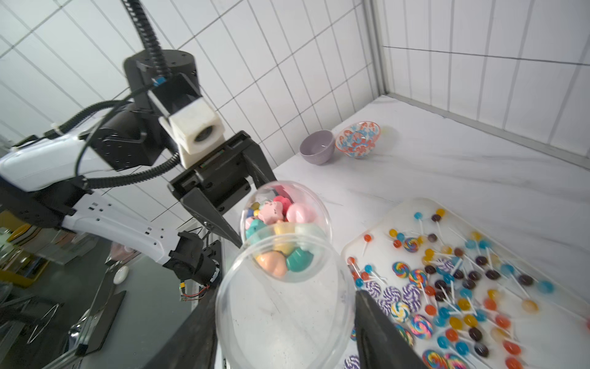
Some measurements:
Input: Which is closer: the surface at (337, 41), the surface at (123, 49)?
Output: surface at (123, 49)
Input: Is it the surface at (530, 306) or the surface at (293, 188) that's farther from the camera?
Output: surface at (530, 306)
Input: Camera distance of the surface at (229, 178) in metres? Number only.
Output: 0.237
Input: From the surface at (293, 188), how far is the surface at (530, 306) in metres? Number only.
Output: 0.369
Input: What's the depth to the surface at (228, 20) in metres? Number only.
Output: 0.544
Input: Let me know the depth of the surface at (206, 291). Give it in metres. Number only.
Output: 0.544
